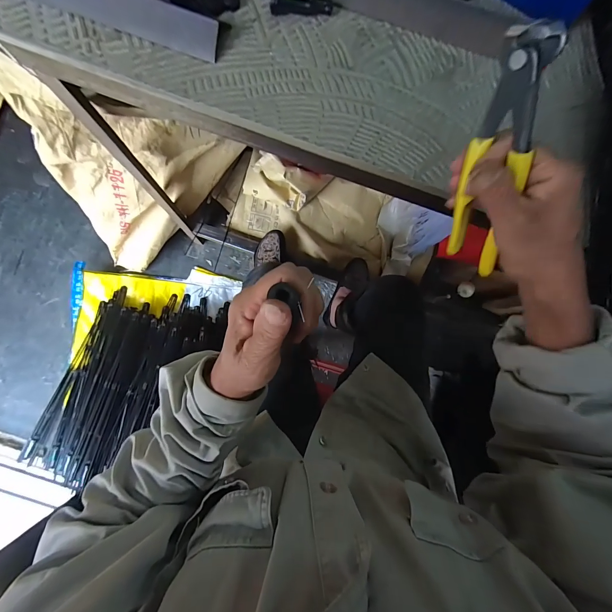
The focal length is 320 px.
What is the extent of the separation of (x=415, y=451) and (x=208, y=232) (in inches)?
32.97

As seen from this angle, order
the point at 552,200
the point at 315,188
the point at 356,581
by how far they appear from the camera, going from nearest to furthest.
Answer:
the point at 356,581, the point at 552,200, the point at 315,188

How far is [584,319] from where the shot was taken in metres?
0.231

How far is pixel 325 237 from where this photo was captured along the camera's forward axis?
3.463 feet

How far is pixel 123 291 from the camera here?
1.037 m

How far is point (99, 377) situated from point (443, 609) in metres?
1.104

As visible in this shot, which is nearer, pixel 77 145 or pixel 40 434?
pixel 77 145

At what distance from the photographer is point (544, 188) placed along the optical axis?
0.669ft

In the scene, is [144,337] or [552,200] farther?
[144,337]

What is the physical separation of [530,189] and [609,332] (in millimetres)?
128

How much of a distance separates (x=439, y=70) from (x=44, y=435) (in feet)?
4.569

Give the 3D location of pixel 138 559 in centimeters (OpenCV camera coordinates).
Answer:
(-11.0, 16.6, 20.8)

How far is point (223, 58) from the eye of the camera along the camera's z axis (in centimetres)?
34.4

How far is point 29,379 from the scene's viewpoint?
41.67 inches

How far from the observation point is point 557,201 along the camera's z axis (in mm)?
200

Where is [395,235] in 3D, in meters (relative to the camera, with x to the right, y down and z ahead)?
(0.302, -0.238, 1.074)

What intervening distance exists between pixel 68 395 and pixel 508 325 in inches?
48.88

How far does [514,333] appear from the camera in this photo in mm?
291

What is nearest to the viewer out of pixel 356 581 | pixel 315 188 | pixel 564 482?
pixel 356 581

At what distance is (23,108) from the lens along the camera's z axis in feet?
1.714

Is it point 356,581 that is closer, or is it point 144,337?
point 356,581

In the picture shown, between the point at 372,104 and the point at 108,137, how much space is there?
1.455ft

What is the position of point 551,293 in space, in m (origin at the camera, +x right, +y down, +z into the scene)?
(0.175, -0.009, 0.226)
